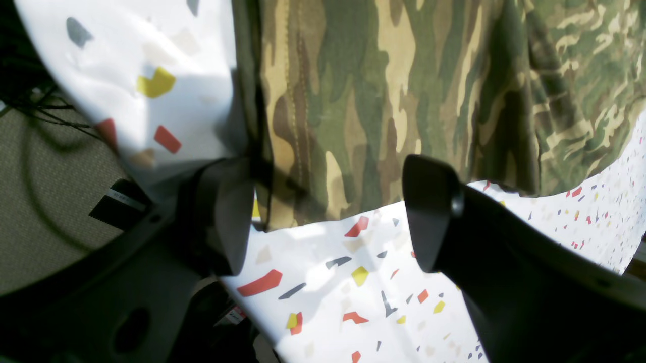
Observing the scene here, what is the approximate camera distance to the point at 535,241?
6.1 centimetres

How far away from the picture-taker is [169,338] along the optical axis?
0.07 metres

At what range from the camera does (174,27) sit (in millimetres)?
100

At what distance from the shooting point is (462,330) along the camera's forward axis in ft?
0.79

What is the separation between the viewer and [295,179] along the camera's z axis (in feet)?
0.42

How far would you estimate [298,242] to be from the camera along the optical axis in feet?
0.46

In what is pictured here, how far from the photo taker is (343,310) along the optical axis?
0.17 m

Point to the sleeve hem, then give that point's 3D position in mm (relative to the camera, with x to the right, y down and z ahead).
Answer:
(323,152), at (0, -15, 134)

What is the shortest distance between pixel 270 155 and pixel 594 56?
30.1 centimetres

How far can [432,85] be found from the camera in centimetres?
16.2

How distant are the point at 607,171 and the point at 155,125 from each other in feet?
1.48

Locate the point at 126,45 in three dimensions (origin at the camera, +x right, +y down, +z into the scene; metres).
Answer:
(-0.068, -0.047, 0.094)

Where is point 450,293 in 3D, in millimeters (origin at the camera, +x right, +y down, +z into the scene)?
(100, 88, 218)

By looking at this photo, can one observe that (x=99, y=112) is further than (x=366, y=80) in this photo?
No

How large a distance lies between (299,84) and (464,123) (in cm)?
12.2

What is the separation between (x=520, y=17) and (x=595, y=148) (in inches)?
6.58

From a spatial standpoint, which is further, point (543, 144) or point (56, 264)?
point (56, 264)
